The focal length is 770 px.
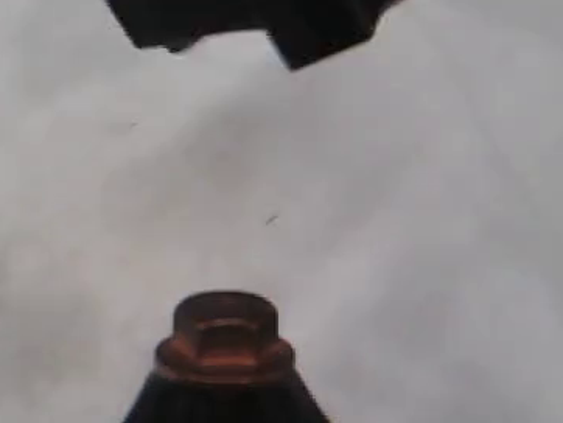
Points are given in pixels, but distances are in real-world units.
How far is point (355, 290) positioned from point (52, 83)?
0.20 meters

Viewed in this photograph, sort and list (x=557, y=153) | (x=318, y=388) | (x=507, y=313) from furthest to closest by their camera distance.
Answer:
(x=557, y=153), (x=507, y=313), (x=318, y=388)

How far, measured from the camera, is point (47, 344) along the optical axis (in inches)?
13.04

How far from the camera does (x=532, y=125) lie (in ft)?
1.86

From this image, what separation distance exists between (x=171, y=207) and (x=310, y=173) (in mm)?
94

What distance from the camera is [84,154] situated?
38.5 cm

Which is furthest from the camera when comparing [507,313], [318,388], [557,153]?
[557,153]

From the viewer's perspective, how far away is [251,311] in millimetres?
109

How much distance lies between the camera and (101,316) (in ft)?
1.15

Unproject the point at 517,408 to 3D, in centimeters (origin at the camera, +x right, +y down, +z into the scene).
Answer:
(13.0, 10.9, 44.3)

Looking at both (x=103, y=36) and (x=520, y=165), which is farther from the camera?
(x=520, y=165)

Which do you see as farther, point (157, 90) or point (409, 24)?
point (409, 24)

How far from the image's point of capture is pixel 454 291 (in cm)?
46.0

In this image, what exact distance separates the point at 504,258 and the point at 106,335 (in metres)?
0.27

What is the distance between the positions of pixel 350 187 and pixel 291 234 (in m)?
0.06

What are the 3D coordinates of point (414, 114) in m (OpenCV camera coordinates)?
(0.087, -0.064, 0.514)

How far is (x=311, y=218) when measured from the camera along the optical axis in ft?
1.43

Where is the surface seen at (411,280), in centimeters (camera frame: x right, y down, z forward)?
(7.4, 4.0, 44.8)

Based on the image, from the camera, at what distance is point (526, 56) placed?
605 millimetres

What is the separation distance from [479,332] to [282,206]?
5.39 inches

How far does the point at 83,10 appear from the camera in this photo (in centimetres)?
42.7

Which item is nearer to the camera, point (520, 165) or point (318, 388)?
point (318, 388)
